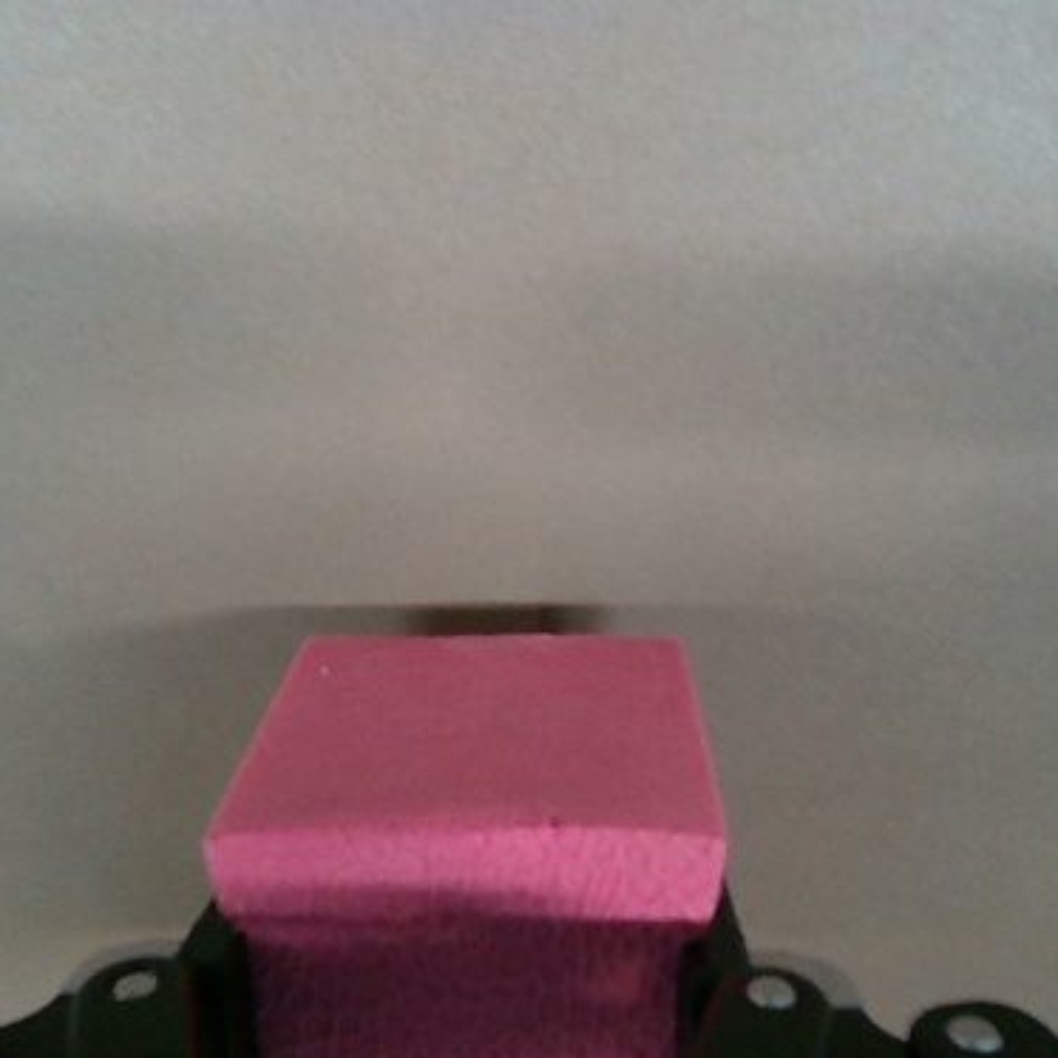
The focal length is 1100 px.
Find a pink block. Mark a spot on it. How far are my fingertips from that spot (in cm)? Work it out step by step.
Where the fingertips would meet: pixel (481, 926), depth ≈ 16.4 cm
Pink block: pixel (469, 826), depth ≈ 13.0 cm
Forward = object depth - fingertip depth = 13.0 - 16.4 = -3.4 cm
Right of the fingertips ≈ 0.1 cm
Down from the fingertips ≈ -2.5 cm
Straight-line distance = √(forward² + right² + down²) = √((-3.4)² + 0.1² + (-2.5)²) = 4.2 cm
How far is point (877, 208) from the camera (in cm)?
18.3
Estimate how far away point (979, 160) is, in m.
0.18
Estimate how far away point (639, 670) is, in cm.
17.1
